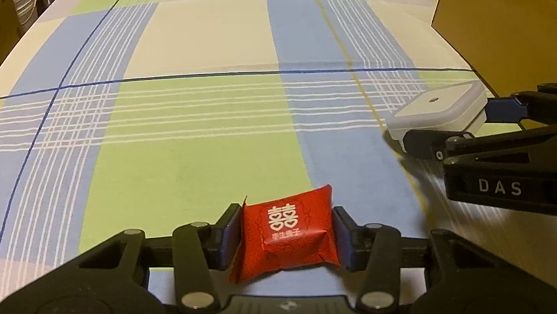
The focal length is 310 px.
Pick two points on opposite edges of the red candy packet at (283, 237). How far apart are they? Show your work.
True span ≈ 3.4 cm
Opposite edges: (276, 199), (289, 268)
Span in pixels = √((289 - 276)² + (268 - 199)²) = 70 px
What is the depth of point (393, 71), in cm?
28.8
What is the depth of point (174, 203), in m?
0.172
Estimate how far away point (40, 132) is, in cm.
19.6
